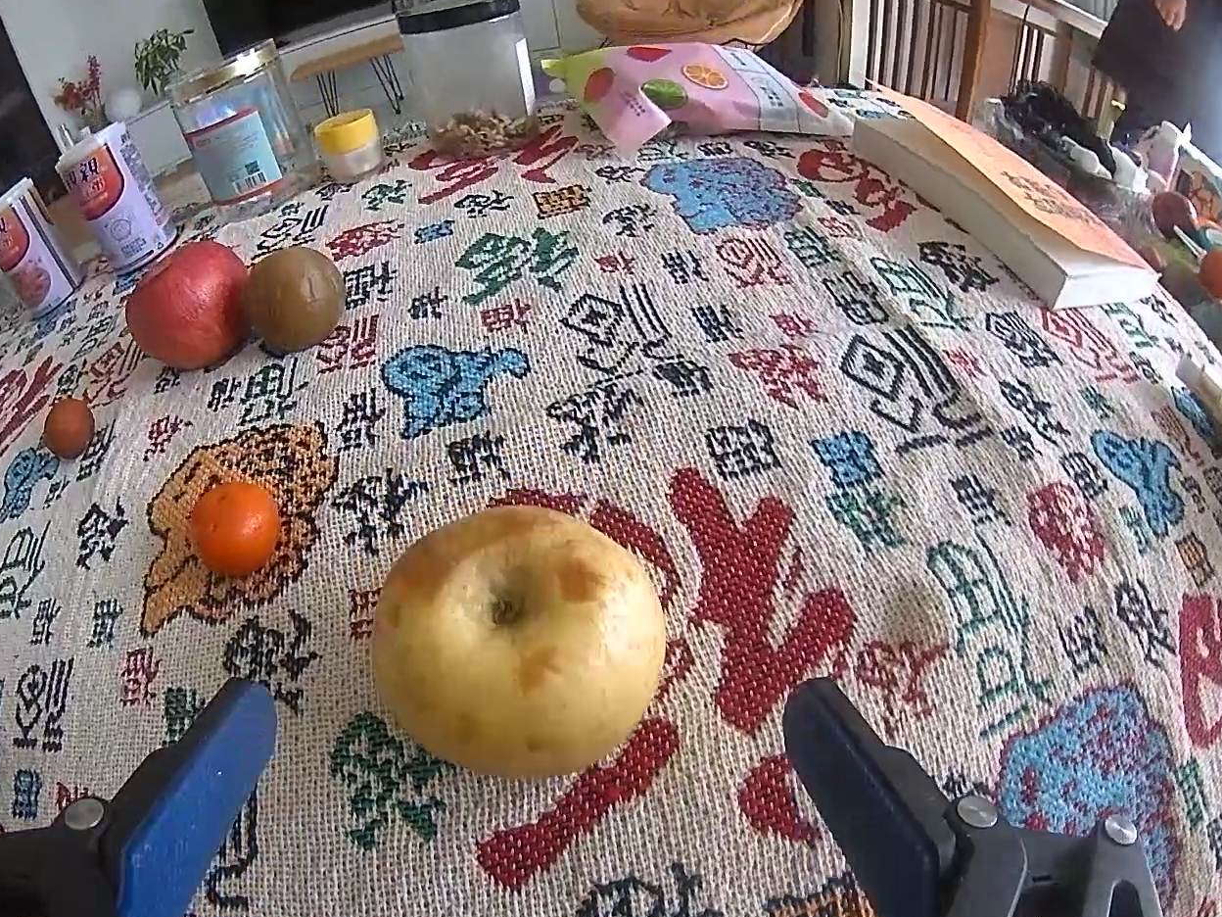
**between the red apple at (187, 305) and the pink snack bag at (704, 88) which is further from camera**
the pink snack bag

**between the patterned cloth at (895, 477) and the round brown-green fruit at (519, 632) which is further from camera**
the patterned cloth

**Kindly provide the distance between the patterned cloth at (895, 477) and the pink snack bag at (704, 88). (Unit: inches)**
approx. 11.7 inches

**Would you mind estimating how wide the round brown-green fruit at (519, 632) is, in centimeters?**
approx. 6.3 centimeters

